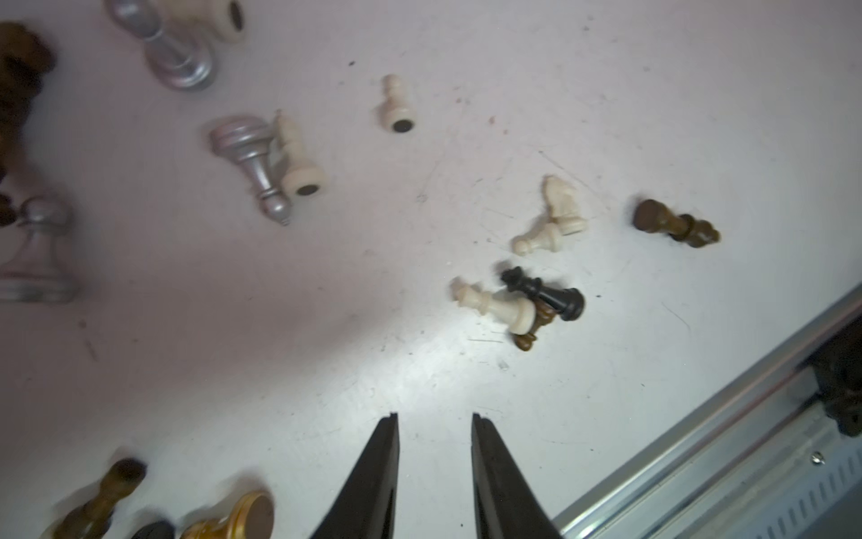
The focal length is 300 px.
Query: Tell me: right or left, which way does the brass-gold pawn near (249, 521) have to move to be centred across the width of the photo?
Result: right
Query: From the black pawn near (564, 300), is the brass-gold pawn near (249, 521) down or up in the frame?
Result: down
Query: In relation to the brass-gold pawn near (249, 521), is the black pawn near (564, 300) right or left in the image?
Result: right
